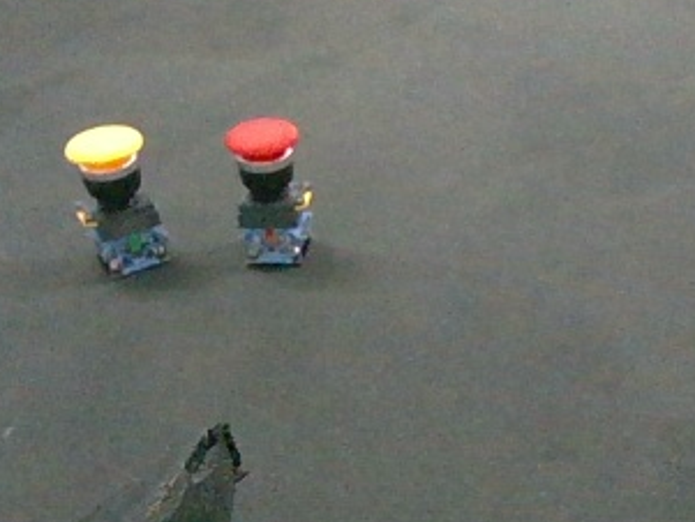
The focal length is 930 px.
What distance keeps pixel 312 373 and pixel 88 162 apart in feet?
0.539

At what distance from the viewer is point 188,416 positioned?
0.442 metres

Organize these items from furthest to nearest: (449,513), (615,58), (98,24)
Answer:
(98,24), (615,58), (449,513)

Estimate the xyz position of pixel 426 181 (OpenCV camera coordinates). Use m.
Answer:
(0.053, -0.054, 0.627)

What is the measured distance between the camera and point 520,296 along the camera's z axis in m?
0.498

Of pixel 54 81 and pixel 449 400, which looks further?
pixel 54 81

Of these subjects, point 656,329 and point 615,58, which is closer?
point 656,329

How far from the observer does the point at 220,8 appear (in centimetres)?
99.1

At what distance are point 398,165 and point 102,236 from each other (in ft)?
0.695

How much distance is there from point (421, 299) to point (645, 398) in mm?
137

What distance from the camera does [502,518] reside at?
0.369m

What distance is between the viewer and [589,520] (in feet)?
1.188

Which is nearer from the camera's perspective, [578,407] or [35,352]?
[578,407]

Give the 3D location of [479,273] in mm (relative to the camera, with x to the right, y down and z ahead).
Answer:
(75, 7, 522)

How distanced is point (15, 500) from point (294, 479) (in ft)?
0.368

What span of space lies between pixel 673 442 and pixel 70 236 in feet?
1.230

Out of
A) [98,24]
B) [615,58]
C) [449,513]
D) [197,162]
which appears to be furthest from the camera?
[98,24]

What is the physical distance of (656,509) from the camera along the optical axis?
0.362 m

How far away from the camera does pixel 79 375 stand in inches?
18.72

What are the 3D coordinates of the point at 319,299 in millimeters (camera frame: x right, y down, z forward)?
(-13, 21, 511)

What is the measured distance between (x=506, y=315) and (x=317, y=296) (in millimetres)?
103

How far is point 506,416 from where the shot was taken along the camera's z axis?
418 mm

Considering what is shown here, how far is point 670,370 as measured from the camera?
43.4 centimetres
